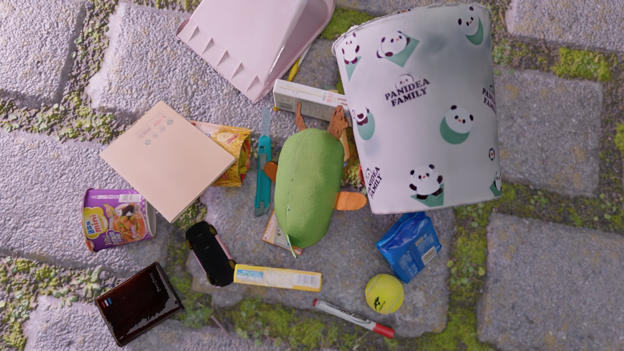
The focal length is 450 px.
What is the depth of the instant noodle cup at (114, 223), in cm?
75.6
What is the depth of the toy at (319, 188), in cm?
72.1
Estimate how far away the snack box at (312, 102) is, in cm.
78.1
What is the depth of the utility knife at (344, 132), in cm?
82.5
